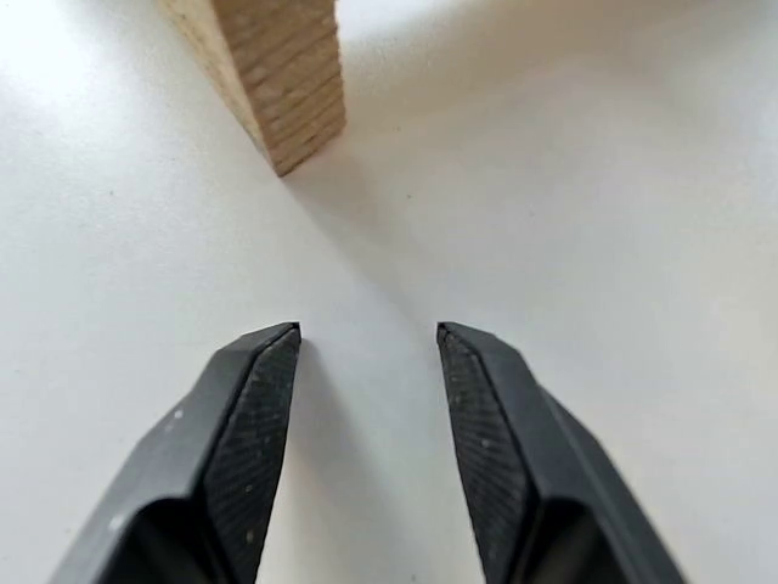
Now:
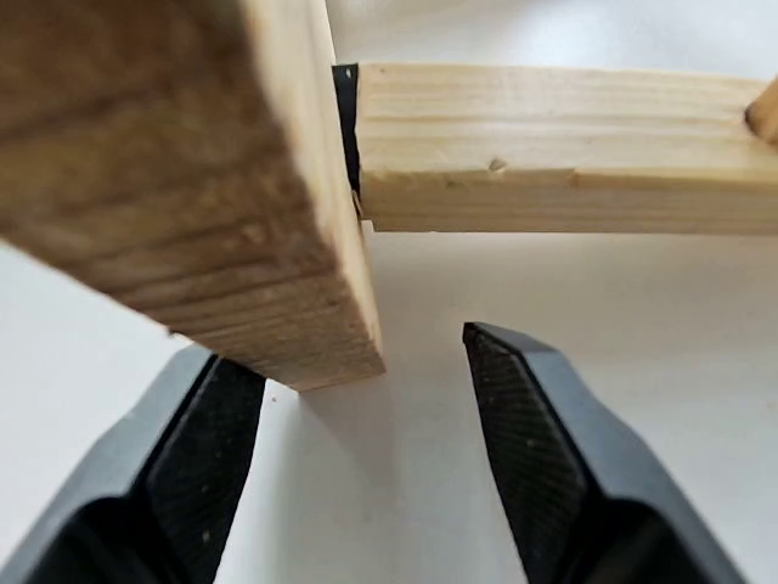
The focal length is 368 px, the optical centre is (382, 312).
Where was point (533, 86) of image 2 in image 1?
out of view
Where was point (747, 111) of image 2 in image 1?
out of view
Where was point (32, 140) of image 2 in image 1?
on the gripper
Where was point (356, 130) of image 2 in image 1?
out of view
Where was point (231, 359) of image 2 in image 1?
on the gripper
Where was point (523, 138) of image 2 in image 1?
out of view
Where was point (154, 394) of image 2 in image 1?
on the gripper
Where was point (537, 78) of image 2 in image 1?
out of view
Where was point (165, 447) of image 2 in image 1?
on the gripper
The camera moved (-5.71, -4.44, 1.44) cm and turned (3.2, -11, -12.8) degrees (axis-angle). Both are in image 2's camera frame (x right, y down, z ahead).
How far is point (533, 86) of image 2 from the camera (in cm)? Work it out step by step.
Same point in image 1: out of view, so can't triangulate
Estimated depth ≈ 8.4 cm
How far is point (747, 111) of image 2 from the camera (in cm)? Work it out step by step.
Same point in image 1: out of view, so can't triangulate
Estimated depth ≈ 8.5 cm
